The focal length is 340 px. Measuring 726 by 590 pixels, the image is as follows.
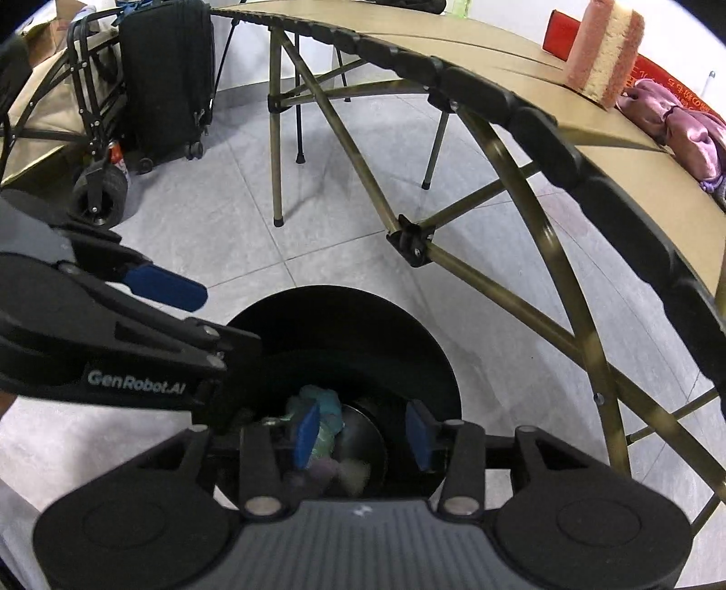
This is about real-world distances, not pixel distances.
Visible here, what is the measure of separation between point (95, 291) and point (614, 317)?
992 millimetres

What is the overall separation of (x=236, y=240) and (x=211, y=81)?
1.817 feet

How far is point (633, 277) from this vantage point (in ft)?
2.720

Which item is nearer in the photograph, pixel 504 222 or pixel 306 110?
pixel 504 222

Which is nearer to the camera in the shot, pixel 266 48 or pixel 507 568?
pixel 507 568

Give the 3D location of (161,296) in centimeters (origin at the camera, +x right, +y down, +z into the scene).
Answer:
(-11.0, -1.7, 15.9)

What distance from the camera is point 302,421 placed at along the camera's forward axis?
0.357 feet

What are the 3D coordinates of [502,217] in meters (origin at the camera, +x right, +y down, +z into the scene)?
(0.391, -0.316, 0.865)

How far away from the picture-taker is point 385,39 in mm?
118

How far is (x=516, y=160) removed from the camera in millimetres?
1085

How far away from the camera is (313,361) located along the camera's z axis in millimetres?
377

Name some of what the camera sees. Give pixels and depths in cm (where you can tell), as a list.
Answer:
- table (453, 36)
- teal wad (328, 403)
- pink block (603, 54)
- black suitcase (167, 76): 59.1 cm

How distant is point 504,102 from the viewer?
0.251 feet

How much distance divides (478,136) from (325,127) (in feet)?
3.489

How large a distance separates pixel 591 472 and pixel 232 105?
155.1 centimetres

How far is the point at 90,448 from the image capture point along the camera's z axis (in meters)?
0.430

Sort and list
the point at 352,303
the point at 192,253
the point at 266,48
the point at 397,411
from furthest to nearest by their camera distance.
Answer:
the point at 266,48 → the point at 192,253 → the point at 397,411 → the point at 352,303

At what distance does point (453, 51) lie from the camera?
120 millimetres
